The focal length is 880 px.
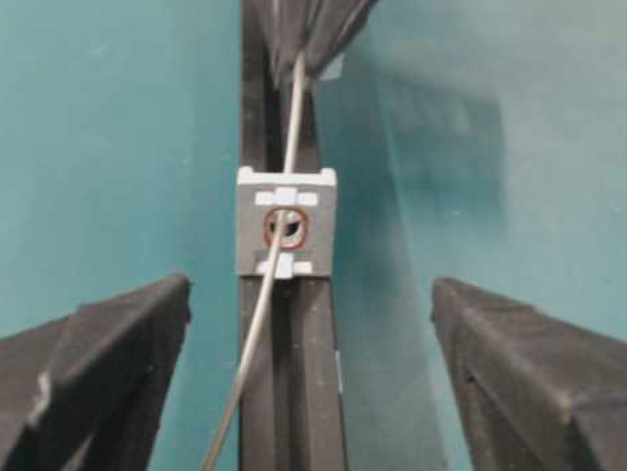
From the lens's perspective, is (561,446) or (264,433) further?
(264,433)

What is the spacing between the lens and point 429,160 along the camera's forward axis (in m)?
0.270

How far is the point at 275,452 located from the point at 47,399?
6.6cm

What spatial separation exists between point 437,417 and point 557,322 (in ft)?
0.290

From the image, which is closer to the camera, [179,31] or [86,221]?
[86,221]

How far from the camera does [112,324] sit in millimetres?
120

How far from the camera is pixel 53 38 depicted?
0.301 m

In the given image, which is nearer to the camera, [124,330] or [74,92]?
[124,330]

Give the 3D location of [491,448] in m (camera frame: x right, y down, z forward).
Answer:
(0.026, 0.031, 0.125)

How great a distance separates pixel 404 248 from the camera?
0.242m

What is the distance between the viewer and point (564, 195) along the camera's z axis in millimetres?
262

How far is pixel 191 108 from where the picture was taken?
0.914 ft

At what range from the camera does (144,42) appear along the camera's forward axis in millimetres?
303

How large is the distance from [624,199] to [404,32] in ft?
0.343

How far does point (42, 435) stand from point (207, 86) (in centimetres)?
20.8

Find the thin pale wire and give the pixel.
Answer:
(249, 350)

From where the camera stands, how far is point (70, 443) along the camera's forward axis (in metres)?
0.100

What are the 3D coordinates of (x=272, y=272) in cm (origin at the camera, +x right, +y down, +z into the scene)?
(-0.8, 0.7, 17.6)
